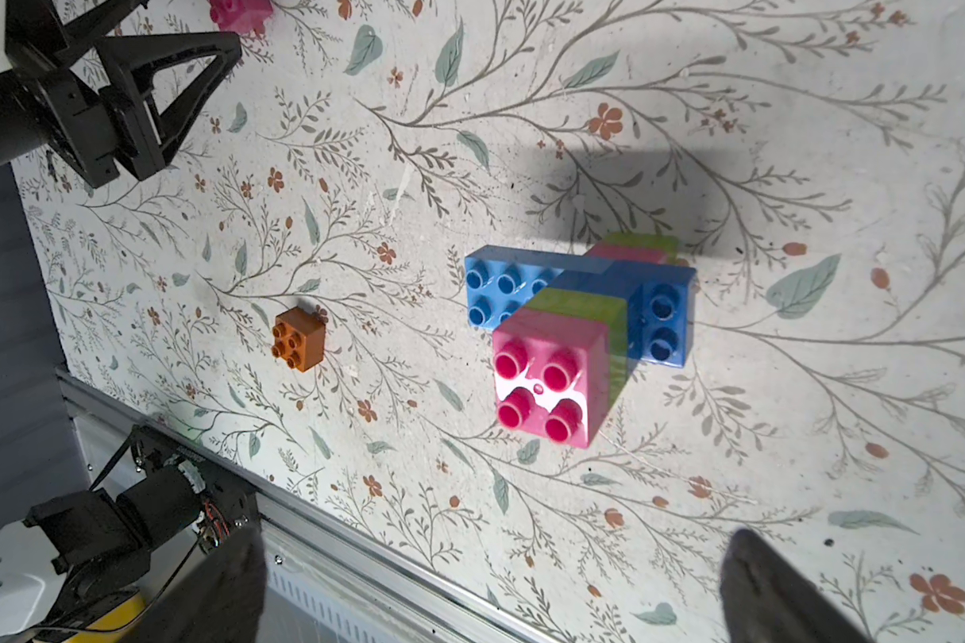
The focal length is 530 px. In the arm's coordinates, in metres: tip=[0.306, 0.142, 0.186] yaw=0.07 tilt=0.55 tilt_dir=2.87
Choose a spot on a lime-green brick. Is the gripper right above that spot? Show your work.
Lime-green brick: at (597, 308)
Going straight down, the gripper lands at: (667, 316)
Error right in the picture: about -0.017 m
Error up in the picture: about 0.008 m
Picture right, in the arm's axes = (cos(yaw), sin(yaw)) = (cos(0.07), sin(0.07)) = (0.998, 0.070)
Picture up, in the arm's axes = (-sin(yaw), cos(yaw)) = (-0.070, 0.998)
Move = error right * picture right + error up * picture up = -0.017 * (0.998, 0.070) + 0.008 * (-0.070, 0.998) = (-0.018, 0.007) m
Goal = tip + move = (0.306, 0.142) + (-0.018, 0.007) = (0.288, 0.149) m
Distance to move = sqrt((-0.018)^2 + 0.007^2) = 0.019 m
Lined up (within 0.02 m)? 0.019 < 0.02, so yes
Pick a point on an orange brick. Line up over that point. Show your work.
Orange brick: at (295, 328)
Going straight down, the gripper lands at: (667, 316)
Error right in the picture: about -0.264 m
Error up in the picture: about -0.082 m
Picture right, in the arm's axes = (cos(yaw), sin(yaw)) = (cos(0.07), sin(0.07)) = (0.998, 0.070)
Picture up, in the arm's axes = (-sin(yaw), cos(yaw)) = (-0.070, 0.998)
Move = error right * picture right + error up * picture up = -0.264 * (0.998, 0.070) + (-0.082) * (-0.070, 0.998) = (-0.258, -0.100) m
Goal = tip + move = (0.306, 0.142) + (-0.258, -0.100) = (0.048, 0.042) m
Distance to move = sqrt((-0.258)^2 + (-0.100)^2) = 0.277 m
Lined up already (within 0.02 m)? 0.277 >= 0.02, so no
